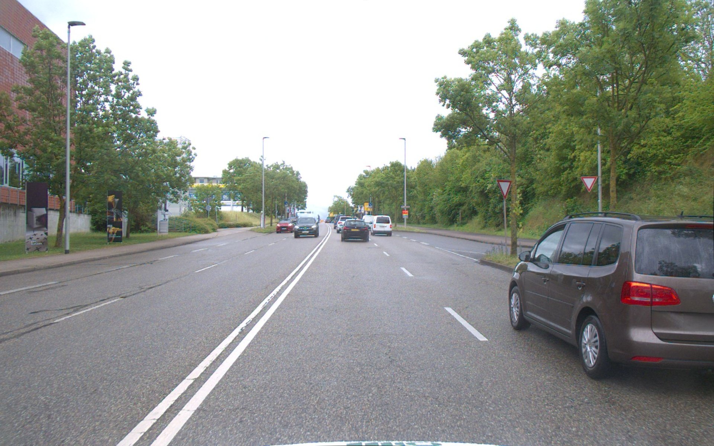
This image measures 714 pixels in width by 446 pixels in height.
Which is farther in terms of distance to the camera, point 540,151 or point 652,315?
point 540,151

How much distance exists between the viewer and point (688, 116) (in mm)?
25675

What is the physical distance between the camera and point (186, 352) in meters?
7.17

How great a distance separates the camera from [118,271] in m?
19.9

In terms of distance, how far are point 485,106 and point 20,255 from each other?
2230 centimetres

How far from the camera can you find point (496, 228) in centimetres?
4819

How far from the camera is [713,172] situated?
2502cm

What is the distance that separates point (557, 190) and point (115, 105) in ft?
87.7

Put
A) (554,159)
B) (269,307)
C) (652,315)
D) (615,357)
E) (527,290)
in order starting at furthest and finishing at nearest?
1. (554,159)
2. (269,307)
3. (527,290)
4. (615,357)
5. (652,315)

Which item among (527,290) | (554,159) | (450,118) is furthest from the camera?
(554,159)

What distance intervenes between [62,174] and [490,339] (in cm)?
2853

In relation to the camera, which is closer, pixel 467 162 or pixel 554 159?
pixel 554 159

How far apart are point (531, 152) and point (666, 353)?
42583mm

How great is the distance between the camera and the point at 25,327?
9.34m

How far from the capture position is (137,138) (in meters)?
34.4

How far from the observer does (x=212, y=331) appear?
8.48 m

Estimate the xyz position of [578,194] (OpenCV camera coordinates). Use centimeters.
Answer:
(1320, -146, 3669)

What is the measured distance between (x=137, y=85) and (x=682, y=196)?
1069 inches

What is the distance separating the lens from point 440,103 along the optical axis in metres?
20.6

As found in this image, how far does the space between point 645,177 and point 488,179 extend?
786 inches

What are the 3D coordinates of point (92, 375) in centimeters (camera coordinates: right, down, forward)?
(-277, 152, 614)

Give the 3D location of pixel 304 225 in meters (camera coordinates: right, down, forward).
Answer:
(-4.80, 0.50, 49.12)

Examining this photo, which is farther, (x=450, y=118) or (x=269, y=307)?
(x=450, y=118)
